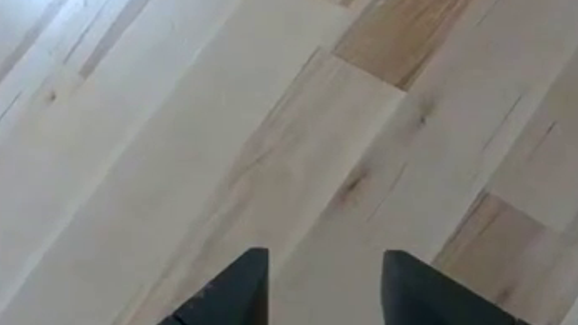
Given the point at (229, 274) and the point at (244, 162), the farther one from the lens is the point at (244, 162).
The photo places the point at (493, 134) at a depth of 0.200 m.
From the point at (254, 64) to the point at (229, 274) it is 0.156 m.
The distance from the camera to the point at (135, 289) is 0.212 m.
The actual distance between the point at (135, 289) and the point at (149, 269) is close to 0.009 m.
